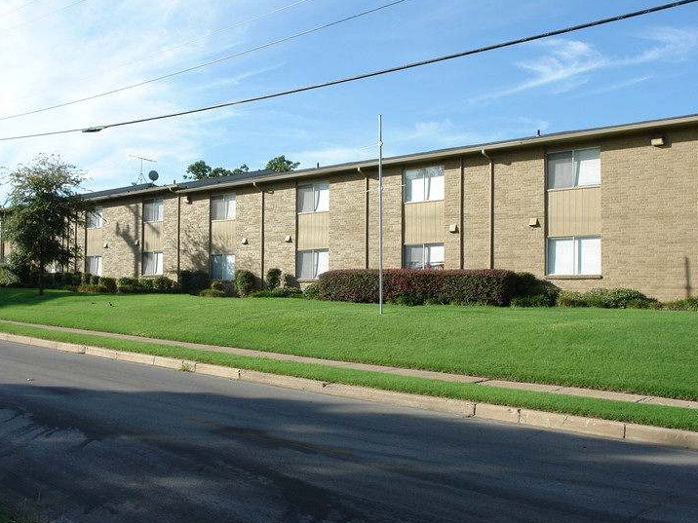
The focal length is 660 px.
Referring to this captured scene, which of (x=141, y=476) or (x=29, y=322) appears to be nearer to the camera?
(x=141, y=476)

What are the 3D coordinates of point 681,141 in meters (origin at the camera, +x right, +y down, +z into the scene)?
(10.58, -3.82, 21.61)

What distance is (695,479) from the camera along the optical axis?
6.75 m

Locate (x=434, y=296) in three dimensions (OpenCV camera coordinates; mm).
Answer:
(3055, 1267, 24006)

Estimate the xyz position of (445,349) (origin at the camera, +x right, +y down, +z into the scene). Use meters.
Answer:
(2.03, 1.87, 14.19)

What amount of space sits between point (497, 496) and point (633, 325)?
9953 mm

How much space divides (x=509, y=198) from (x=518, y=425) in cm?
1649

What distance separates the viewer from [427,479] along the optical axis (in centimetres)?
632

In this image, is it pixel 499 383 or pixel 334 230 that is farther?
pixel 334 230

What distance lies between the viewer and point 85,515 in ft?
16.9

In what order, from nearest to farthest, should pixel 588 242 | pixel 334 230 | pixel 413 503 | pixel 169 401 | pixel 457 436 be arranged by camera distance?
pixel 413 503, pixel 457 436, pixel 169 401, pixel 588 242, pixel 334 230

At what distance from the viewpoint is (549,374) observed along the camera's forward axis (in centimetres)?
1168

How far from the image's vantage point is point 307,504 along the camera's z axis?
5496 mm

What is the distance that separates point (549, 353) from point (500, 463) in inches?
249

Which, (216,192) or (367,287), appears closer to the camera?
(367,287)

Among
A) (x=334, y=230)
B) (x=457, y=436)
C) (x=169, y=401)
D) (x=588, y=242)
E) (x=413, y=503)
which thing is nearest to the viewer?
(x=413, y=503)

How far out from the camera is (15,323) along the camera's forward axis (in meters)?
22.8

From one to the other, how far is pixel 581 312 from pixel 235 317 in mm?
10160

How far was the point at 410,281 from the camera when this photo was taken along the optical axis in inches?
961

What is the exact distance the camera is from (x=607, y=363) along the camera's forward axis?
1193cm

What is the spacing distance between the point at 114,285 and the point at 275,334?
21.7 m

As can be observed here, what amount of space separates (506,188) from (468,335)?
1111cm

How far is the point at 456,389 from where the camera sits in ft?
34.8
